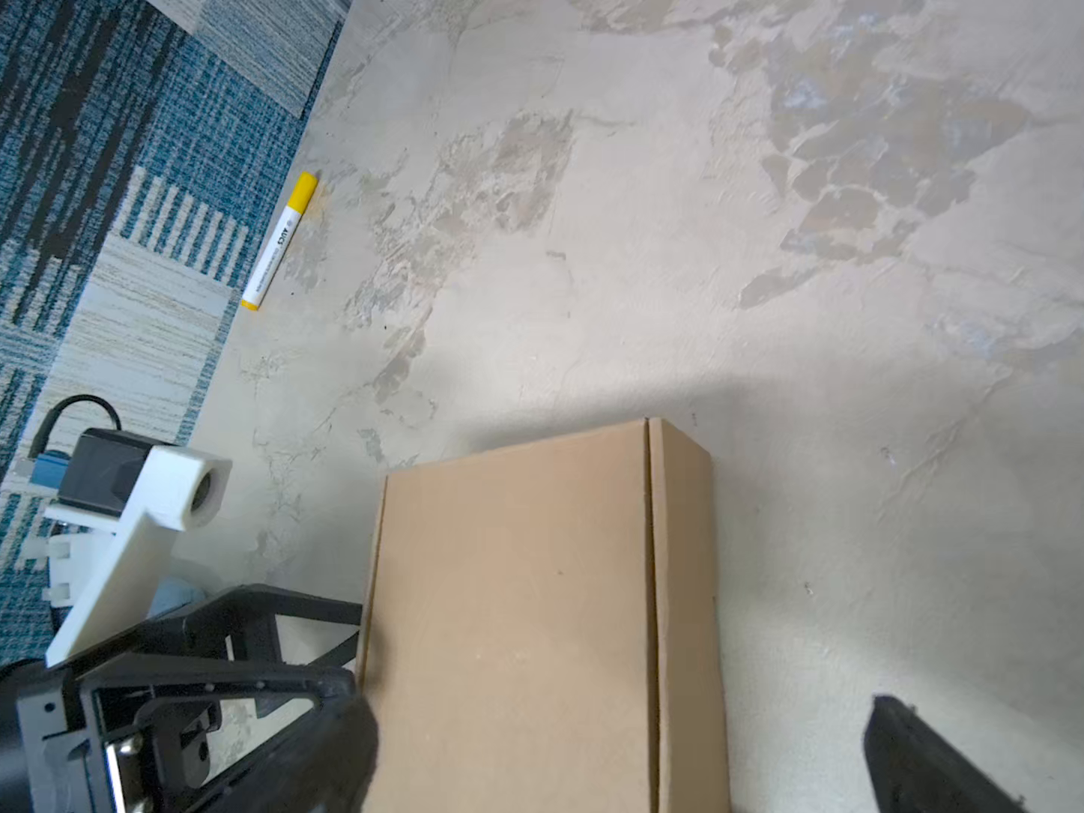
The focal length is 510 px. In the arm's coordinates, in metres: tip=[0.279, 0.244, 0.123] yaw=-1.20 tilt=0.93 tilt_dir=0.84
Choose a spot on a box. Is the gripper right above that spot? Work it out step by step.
Box: at (543, 653)
Going straight down, the gripper lands at: (777, 687)
Error right in the image ≈ -0.068 m
Error up in the image ≈ 0.010 m
Image right, in the arm's axes = (cos(yaw), sin(yaw)) = (cos(-1.20), sin(-1.20)) = (0.362, -0.932)
Image up, in the arm's axes = (-sin(yaw), cos(yaw)) = (0.932, 0.362)
Move = error right · image right + error up · image up = -0.068 · (0.362, -0.932) + 0.010 · (0.932, 0.362) = (-0.015, 0.067) m
Goal = tip + move = (0.279, 0.244) + (-0.015, 0.067) = (0.264, 0.311) m
Length of the move = √((-0.015)² + 0.067²) = 0.069 m
Lined up (within 0.02 m)? 0.069 ≥ 0.02, so no
